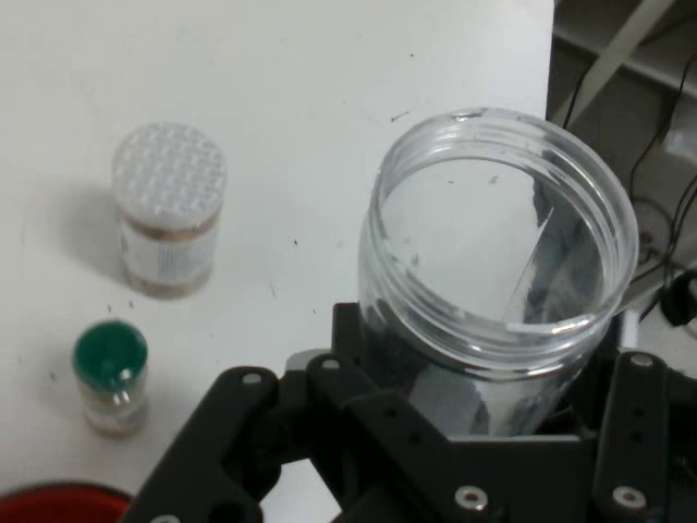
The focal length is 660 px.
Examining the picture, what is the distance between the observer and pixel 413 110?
604 mm

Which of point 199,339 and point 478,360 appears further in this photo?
point 199,339

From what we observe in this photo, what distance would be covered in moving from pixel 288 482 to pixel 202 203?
0.633 ft

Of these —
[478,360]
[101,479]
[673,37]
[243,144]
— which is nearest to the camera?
[478,360]

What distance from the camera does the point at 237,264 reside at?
1.616 ft

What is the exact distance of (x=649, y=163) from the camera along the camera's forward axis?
142.8cm

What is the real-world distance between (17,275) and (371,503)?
416 millimetres

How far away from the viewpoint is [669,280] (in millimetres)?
743

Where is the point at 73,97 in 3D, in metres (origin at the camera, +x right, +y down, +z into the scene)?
(-0.215, -0.128, 0.520)

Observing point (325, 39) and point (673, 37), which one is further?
point (673, 37)

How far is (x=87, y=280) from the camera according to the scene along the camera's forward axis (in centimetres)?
46.0

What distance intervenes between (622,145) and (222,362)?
1.23 m

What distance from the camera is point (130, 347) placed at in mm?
345

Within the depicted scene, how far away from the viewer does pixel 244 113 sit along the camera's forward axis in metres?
0.56

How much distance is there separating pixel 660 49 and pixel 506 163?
3.940 feet

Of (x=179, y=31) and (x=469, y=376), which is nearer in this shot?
(x=469, y=376)

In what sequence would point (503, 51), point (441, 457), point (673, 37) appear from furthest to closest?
point (673, 37) > point (503, 51) > point (441, 457)

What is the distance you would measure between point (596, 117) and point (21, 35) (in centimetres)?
122.7

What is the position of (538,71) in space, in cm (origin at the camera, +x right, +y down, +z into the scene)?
(19.1, -19.2, 67.0)

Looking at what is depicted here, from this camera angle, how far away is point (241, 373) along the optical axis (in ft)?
0.47

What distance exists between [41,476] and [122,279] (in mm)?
136

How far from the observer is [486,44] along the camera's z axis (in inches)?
26.34

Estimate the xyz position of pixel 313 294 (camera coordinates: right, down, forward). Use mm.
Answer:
(-27, 26, 496)
